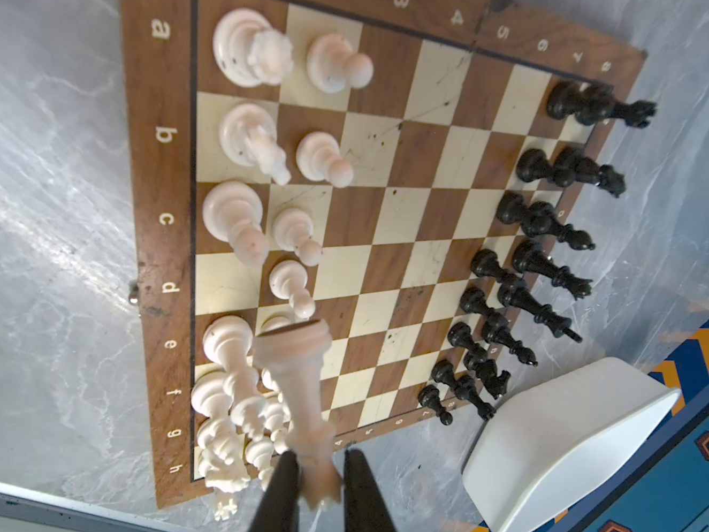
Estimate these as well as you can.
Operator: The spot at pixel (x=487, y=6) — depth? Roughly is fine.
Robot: 5 in
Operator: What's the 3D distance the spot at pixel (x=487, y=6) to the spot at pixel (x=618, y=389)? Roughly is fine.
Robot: 16 in
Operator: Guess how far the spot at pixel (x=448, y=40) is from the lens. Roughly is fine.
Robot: 5 in
